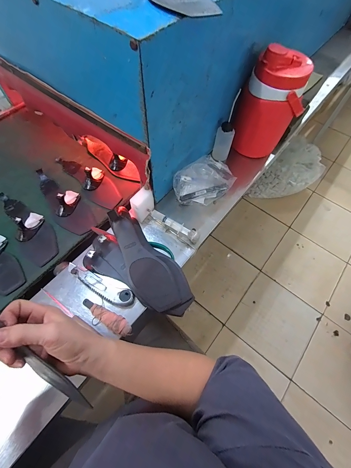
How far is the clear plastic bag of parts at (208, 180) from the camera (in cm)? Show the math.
Opposite edges: (176, 198), (227, 166)
Real size across the view ~ 15.5 cm
Size in pixels = sqrt((227 - 176)**2 + (198 - 166)**2) = 60 px
Focal length ~ 220 px
Distance from the camera = focal length * real size / size in pixels = 220 * 15.5 / 60 = 56.8 cm
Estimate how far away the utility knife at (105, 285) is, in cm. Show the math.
Opposite edges: (68, 267), (134, 300)
Real size across the view ~ 15.7 cm
Size in pixels = sqrt((134 - 68)**2 + (300 - 267)**2) = 74 px
Distance from the camera = focal length * real size / size in pixels = 220 * 15.7 / 74 = 46.7 cm
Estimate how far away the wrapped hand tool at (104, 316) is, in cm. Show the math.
Opposite edges: (84, 299), (130, 334)
Real size across the view ~ 11.4 cm
Size in pixels = sqrt((130 - 84)**2 + (334 - 299)**2) = 58 px
Distance from the camera = focal length * real size / size in pixels = 220 * 11.4 / 58 = 43.2 cm
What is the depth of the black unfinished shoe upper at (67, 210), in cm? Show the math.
Opposite edges: (38, 169), (85, 233)
Real size across the view ~ 20.8 cm
Size in pixels = sqrt((85 - 38)**2 + (233 - 169)**2) = 79 px
Distance from the camera = focal length * real size / size in pixels = 220 * 20.8 / 79 = 57.9 cm
